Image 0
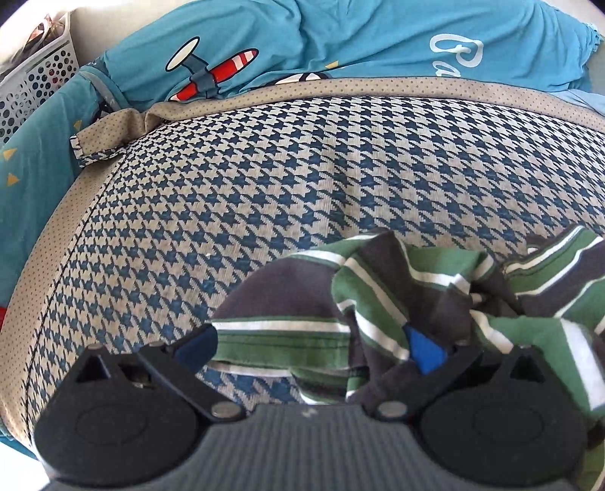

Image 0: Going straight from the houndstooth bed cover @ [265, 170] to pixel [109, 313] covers 20.4cm.
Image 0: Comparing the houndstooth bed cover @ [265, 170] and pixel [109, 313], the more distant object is the houndstooth bed cover @ [265, 170].
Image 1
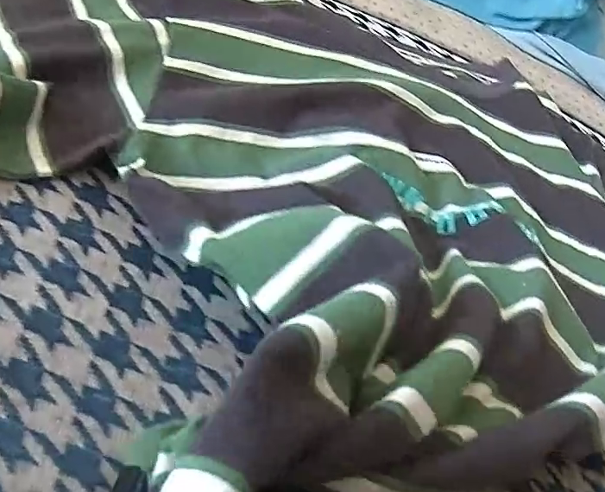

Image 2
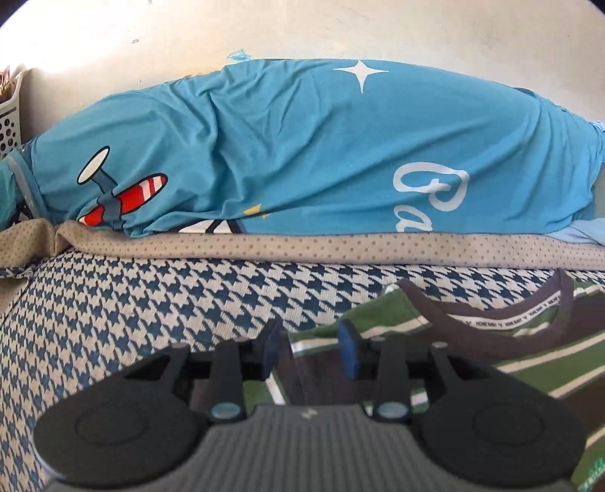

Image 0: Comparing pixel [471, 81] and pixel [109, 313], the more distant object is pixel [471, 81].
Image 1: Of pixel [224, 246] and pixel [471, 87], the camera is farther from pixel [471, 87].
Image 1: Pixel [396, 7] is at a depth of 47.6cm.
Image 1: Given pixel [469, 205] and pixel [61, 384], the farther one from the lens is pixel [469, 205].
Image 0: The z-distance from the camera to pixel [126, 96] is 36.2cm.
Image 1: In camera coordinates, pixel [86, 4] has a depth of 32.2cm.
